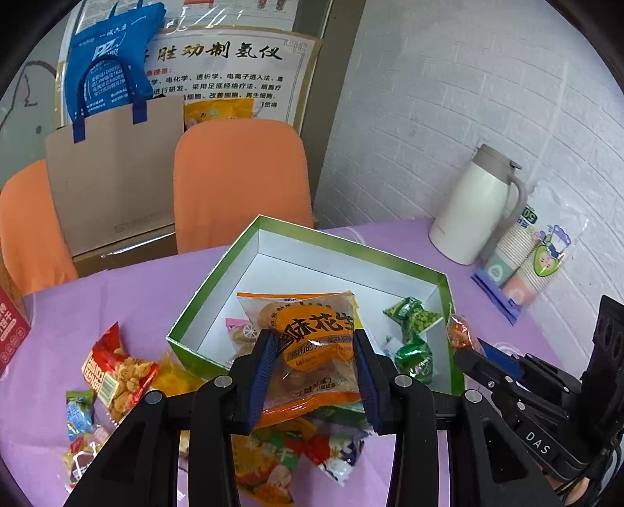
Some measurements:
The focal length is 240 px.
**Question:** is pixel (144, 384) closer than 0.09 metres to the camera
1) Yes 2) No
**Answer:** 2) No

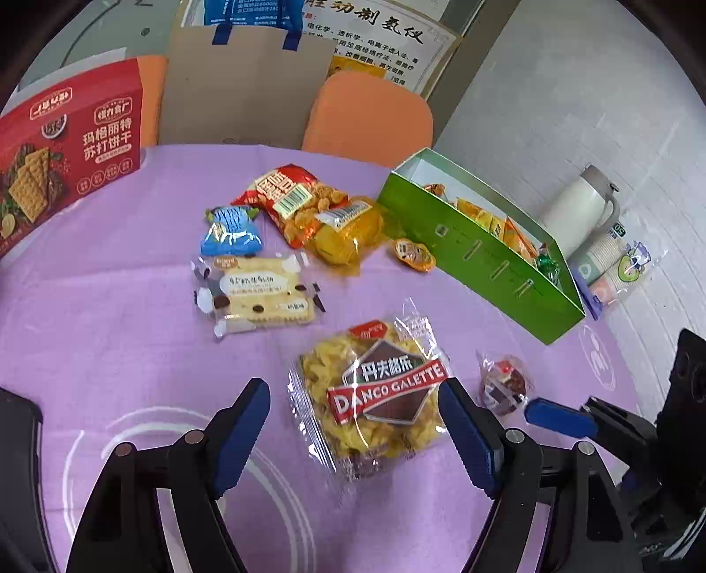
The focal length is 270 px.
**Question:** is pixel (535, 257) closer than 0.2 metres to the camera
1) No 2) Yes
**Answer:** 1) No

